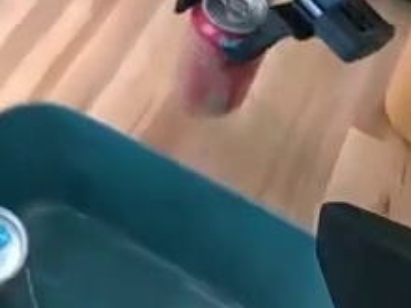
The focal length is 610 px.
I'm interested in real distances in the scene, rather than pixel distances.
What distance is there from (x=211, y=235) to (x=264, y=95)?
0.678ft

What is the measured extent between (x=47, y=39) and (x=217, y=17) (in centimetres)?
23.5

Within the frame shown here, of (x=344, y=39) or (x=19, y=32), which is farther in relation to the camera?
(x=19, y=32)

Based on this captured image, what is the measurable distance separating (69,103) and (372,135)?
288 millimetres

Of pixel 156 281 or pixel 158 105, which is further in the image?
pixel 158 105

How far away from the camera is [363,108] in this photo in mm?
623

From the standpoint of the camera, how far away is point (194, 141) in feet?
1.870

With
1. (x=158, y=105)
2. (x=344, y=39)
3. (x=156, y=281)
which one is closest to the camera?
(x=344, y=39)

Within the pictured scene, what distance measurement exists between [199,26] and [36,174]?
170 mm

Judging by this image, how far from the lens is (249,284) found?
47.1 centimetres

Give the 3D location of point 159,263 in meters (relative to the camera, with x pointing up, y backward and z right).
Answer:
(-0.089, -0.496, -0.039)

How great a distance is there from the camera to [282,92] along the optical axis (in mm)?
618

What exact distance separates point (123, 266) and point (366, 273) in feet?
1.340

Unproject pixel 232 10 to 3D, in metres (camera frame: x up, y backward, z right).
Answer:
(0.104, -0.442, 0.018)

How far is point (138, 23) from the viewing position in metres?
0.634

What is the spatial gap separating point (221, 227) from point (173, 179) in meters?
0.049

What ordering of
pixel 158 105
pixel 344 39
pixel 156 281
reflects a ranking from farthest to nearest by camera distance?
pixel 158 105 → pixel 156 281 → pixel 344 39

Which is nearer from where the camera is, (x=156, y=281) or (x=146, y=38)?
(x=156, y=281)

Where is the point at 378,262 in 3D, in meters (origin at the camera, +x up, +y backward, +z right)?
(-0.016, -0.095, 0.025)

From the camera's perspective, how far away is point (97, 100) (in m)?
0.574

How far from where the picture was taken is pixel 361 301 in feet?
0.330

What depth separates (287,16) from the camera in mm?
412

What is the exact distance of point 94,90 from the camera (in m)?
0.579
